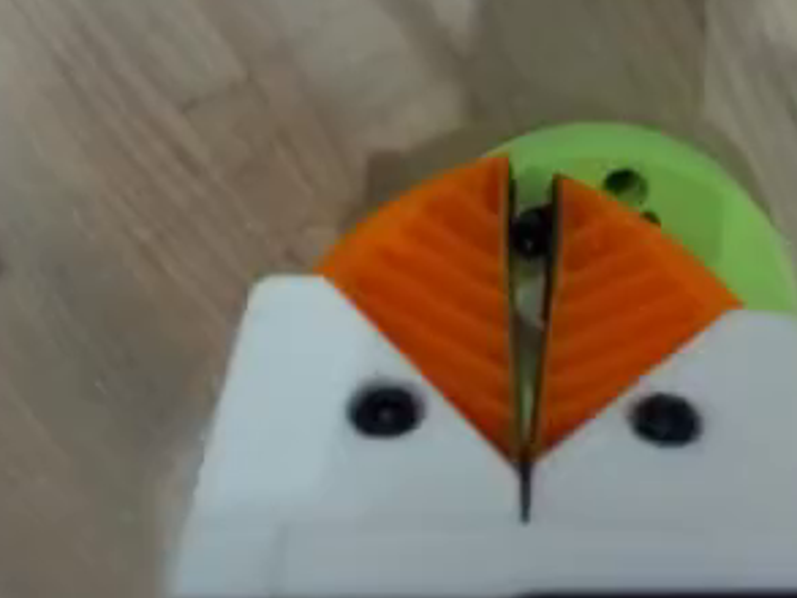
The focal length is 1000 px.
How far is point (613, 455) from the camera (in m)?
0.130
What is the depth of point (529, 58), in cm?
22.0
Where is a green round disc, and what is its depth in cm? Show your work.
Position in the image: (708, 210)
Endpoints: (515, 138), (790, 256)
Apparent size = sqrt((790 - 515)^2 + (256 - 138)^2) = 299 px
True size: about 6.1 cm
Distance = focal length * true size / apparent size = 1000 * 6.1 / 299 = 20.4 cm
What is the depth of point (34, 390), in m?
0.239
